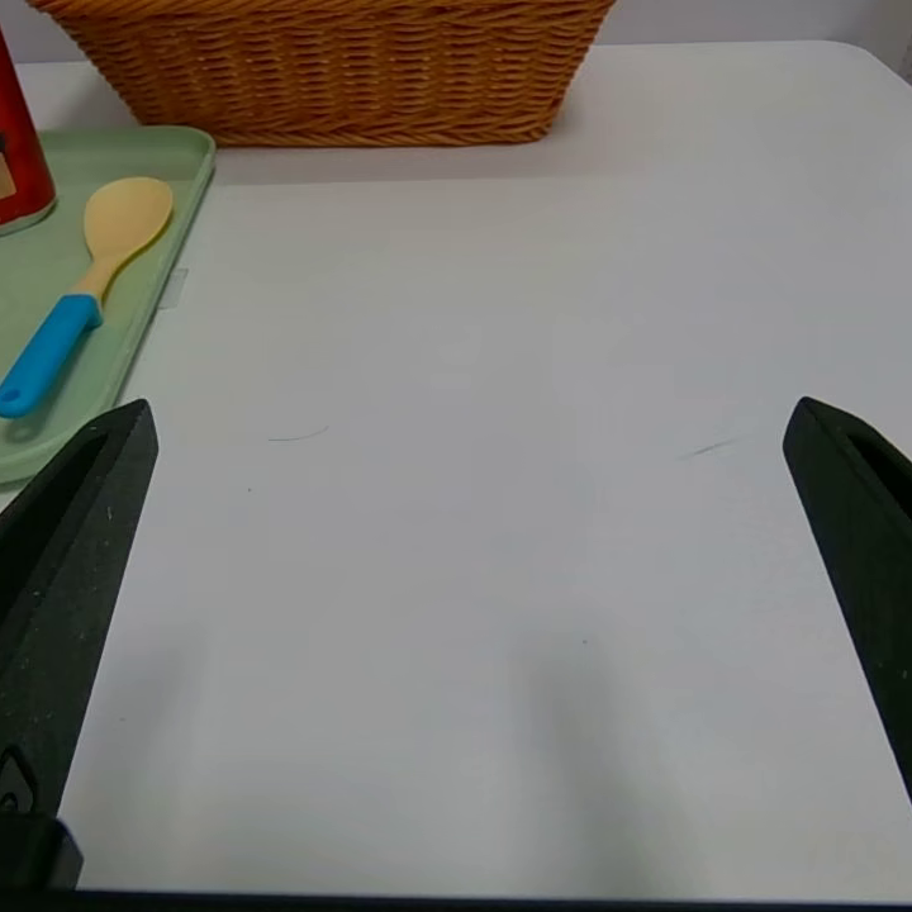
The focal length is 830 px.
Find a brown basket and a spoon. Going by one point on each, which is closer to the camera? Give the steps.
Brown basket: at (264, 71), depth ≈ 41.0 cm
Spoon: at (128, 207), depth ≈ 35.7 cm
Depths: 35.7 < 41.0
Closer to the camera: spoon
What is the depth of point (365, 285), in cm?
33.1
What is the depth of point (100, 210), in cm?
35.3
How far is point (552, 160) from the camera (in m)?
0.428
